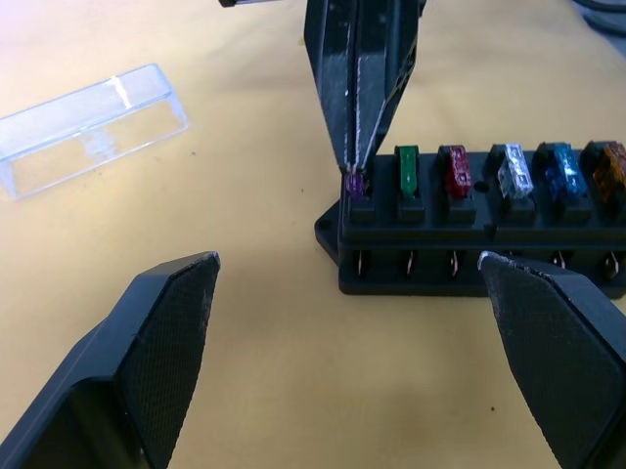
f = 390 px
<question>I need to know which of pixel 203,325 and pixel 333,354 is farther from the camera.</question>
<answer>pixel 333,354</answer>
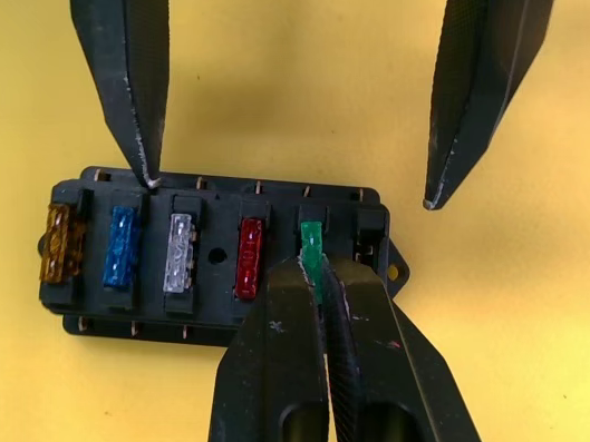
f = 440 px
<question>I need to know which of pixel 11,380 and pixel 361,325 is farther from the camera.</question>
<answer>pixel 11,380</answer>
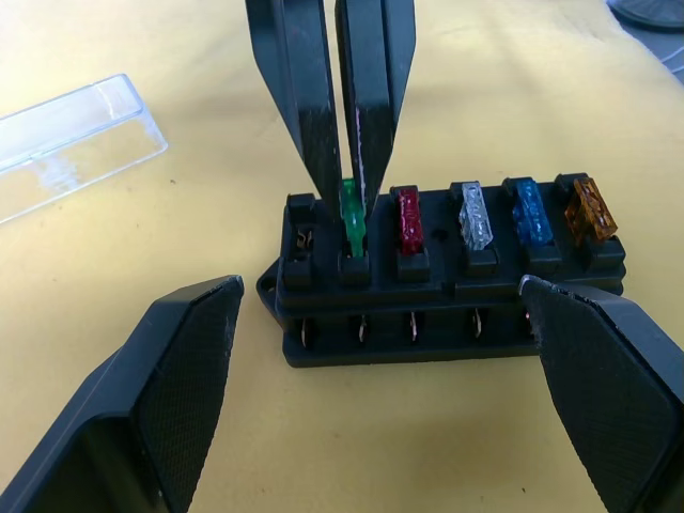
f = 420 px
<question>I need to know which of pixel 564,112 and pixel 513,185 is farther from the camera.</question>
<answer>pixel 564,112</answer>
